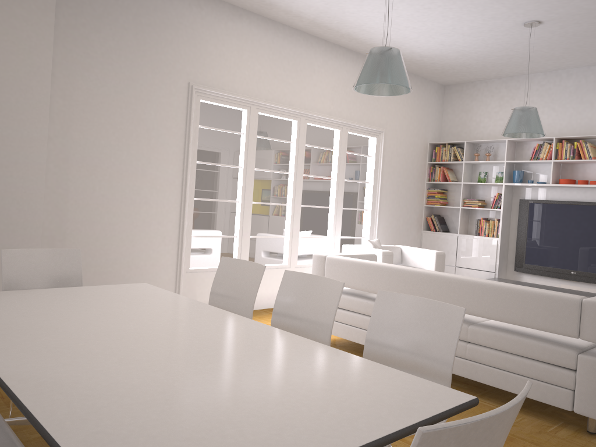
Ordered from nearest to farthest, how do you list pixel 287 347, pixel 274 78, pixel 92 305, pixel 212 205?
pixel 287 347
pixel 92 305
pixel 212 205
pixel 274 78

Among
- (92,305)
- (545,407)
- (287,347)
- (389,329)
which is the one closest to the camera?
(287,347)

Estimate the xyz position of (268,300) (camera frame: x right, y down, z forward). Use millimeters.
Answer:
(-365, 1091, 6402)

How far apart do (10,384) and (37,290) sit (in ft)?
5.15

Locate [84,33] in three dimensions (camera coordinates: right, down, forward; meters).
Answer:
(-1.95, -1.64, 4.71)

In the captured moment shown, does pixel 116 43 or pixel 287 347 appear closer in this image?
pixel 287 347

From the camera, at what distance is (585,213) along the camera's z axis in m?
6.96

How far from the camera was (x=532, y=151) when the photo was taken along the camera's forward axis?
24.9 feet

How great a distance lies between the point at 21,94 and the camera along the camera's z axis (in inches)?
166

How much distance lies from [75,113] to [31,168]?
69 cm

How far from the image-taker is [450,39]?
644cm

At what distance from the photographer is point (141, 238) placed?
17.1 feet

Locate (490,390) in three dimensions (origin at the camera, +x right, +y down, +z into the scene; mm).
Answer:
(1474, 1361, 3954)

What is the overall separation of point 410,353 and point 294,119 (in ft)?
15.0

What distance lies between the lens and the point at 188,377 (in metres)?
1.72

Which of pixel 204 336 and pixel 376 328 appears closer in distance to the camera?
pixel 204 336

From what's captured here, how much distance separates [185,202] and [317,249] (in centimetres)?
219

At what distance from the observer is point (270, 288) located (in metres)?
6.42

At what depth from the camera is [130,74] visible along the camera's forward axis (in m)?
5.03

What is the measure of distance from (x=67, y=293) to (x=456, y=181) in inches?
265

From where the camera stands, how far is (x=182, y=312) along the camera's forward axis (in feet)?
8.79

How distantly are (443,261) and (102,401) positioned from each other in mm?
5671

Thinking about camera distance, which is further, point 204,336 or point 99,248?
point 99,248
